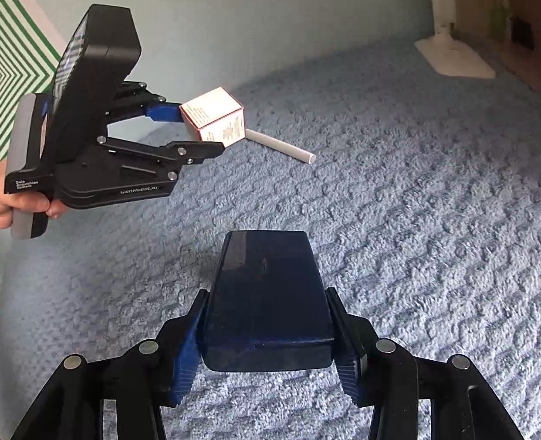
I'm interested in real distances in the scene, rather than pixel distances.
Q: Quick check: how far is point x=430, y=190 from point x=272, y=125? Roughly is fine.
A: Roughly 237 mm.
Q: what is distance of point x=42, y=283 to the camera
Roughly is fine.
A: It's roughly 395 mm from the lens.
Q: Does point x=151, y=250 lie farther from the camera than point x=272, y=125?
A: no
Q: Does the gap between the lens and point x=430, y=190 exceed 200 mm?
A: yes
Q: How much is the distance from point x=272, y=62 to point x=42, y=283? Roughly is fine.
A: Somewhere around 650 mm.
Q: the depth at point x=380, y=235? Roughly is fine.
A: Around 235 mm.
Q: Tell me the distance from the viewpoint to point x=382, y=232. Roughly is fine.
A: 236 mm or so.
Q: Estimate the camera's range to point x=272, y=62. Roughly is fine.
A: It's about 458 mm away.
